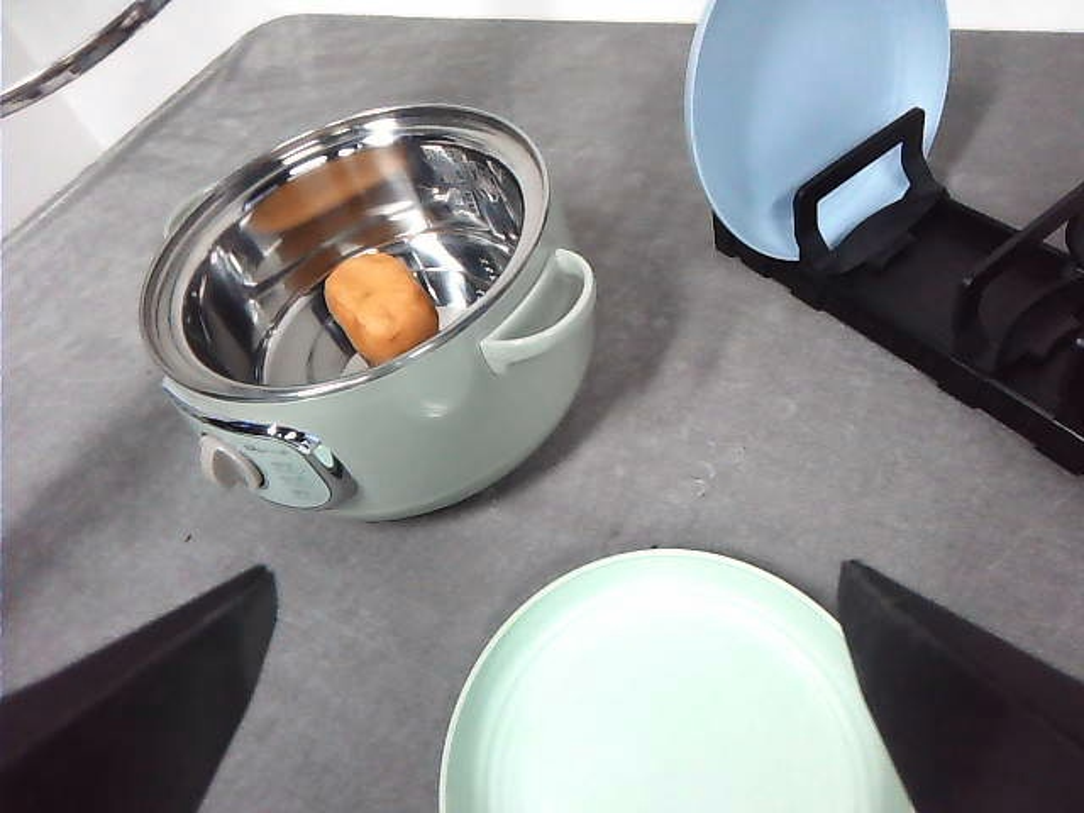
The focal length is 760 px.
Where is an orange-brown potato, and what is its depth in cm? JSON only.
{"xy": [378, 304], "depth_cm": 44.3}
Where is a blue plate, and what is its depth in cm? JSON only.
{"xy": [791, 80], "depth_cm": 47.1}
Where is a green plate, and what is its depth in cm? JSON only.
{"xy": [668, 681], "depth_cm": 36.5}
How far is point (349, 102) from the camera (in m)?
0.796
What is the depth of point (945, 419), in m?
0.426
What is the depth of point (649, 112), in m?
0.667
